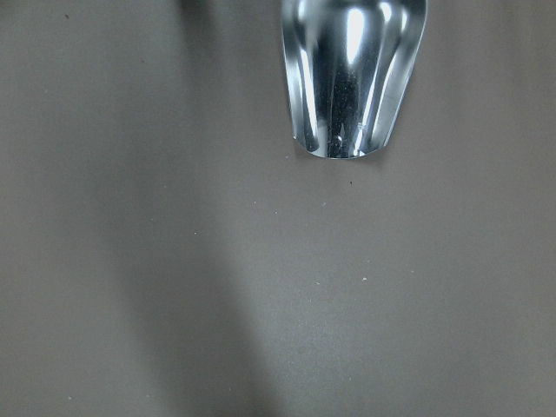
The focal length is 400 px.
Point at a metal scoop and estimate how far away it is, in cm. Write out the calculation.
Position in the image: (350, 49)
Endpoints: (287, 79), (408, 79)
Apparent size = 408 - 287 = 121 px
Actual size: about 8.7 cm
Depth = focal length * actual size / apparent size = 400 * 8.7 / 121 = 28.8 cm
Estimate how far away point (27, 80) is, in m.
0.308
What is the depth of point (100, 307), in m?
0.329
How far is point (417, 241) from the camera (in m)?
0.325
